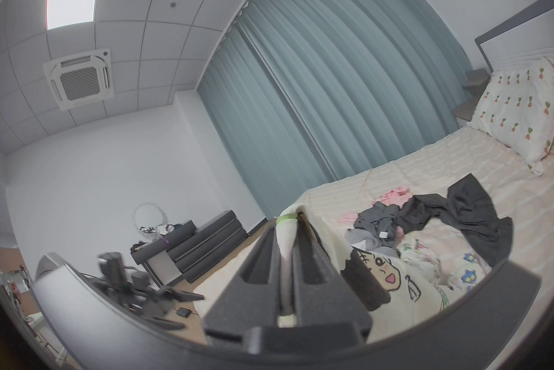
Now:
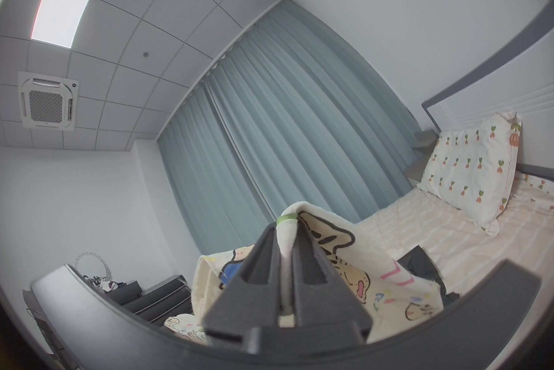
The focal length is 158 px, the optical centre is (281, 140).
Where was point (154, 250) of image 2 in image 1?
[205, 190]
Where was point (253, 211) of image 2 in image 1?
[299, 146]
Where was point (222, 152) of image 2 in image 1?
[265, 90]
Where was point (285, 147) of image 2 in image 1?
[331, 79]
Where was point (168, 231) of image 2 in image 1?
[218, 171]
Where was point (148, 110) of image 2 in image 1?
[185, 60]
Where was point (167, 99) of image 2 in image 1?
[201, 46]
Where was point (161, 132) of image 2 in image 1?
[200, 81]
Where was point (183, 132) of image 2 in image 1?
[222, 76]
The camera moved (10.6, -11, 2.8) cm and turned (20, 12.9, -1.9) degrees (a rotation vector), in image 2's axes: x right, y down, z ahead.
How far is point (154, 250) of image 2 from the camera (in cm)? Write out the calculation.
Match in image 1: (205, 190)
Lens distortion: too large to triangulate
Depth by eye ≈ 178.1 cm
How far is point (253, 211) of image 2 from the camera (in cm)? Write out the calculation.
Match in image 1: (299, 146)
Lens distortion: small
Corrected for the turn = (299, 146) rotated by (-20, -12.9, 1.9) degrees = (262, 205)
Disparity in x = 262 - 253 = 9 px, too small to triangulate
Depth by eye ≈ 172.9 cm
